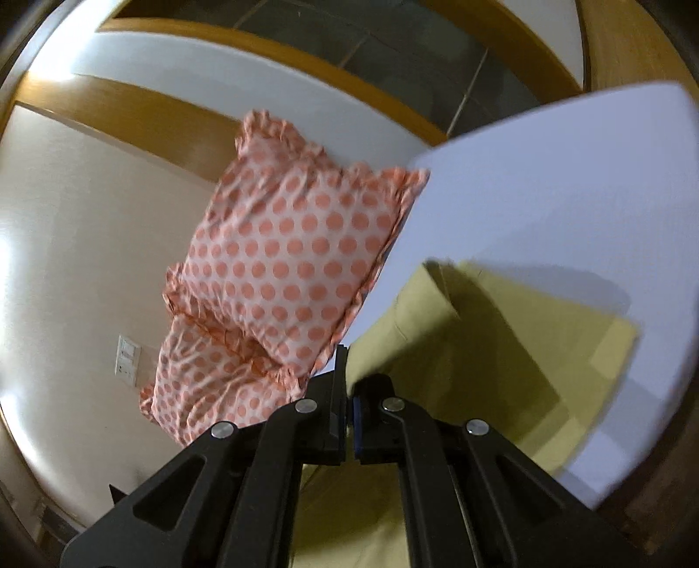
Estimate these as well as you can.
Operator: i need the depth for point (459, 155)
Report lengths in centimeters. Digits only.
Robot: 35.0
Operator: Estimate the camera's range to point (403, 126). Report lengths in centimeters. Digits only.
Robot: 61.5
Operator: Judge whether point (463, 217) lies more than 40 cm away from the camera.
Robot: No.
Operator: Say whether point (479, 186) sits closer to the lens than point (253, 415) does.
Robot: Yes.
Operator: Point (280, 374) and point (539, 344): which one is nearer to the camera?
Robot: point (539, 344)
Operator: Not the pixel distance, the real one: how far is point (253, 415) from point (403, 126)? Report lengths in centimeters. Digits only.
Robot: 79.9
Operator: Say how far point (280, 374) is from point (463, 217). Report lengths in centimeters. Digits only.
Robot: 49.4
